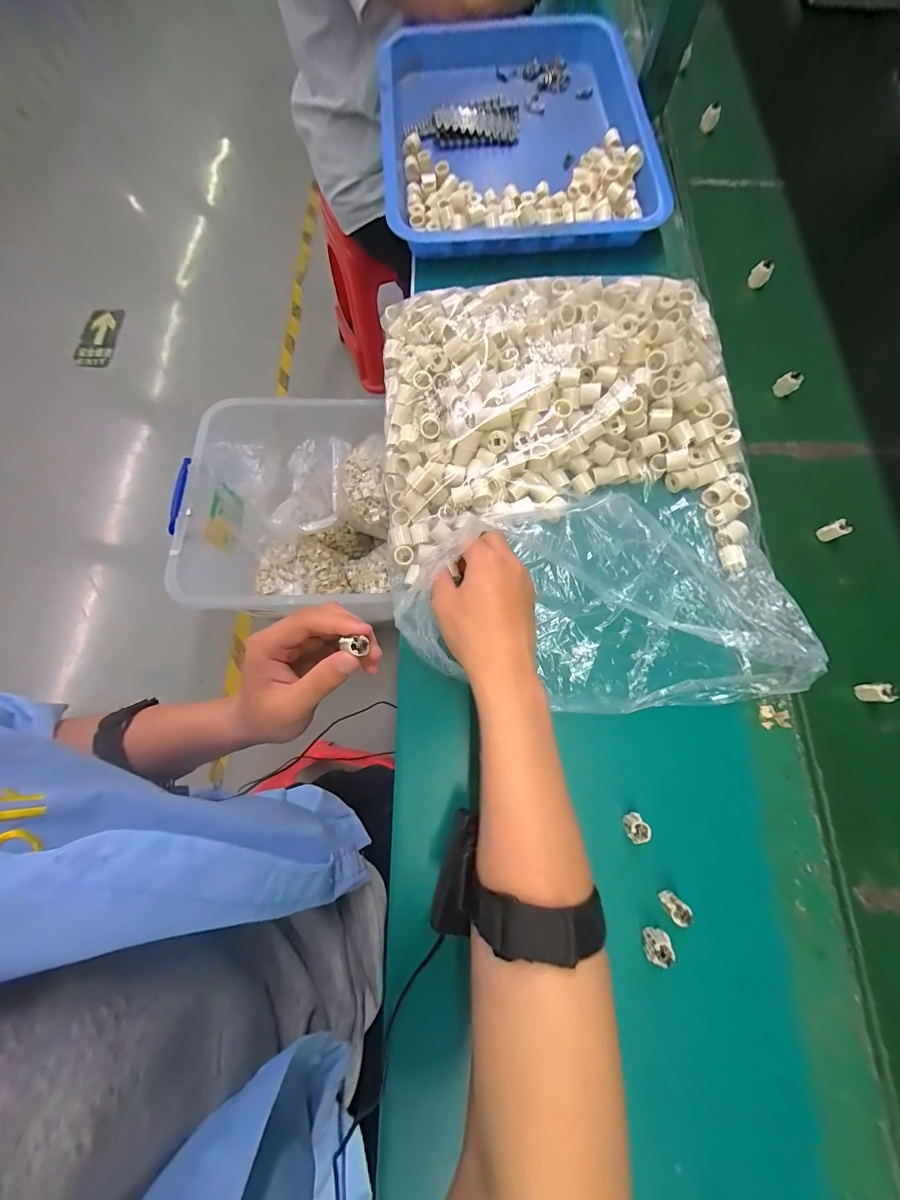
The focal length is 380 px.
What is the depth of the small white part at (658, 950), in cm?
27.6
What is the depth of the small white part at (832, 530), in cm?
36.9
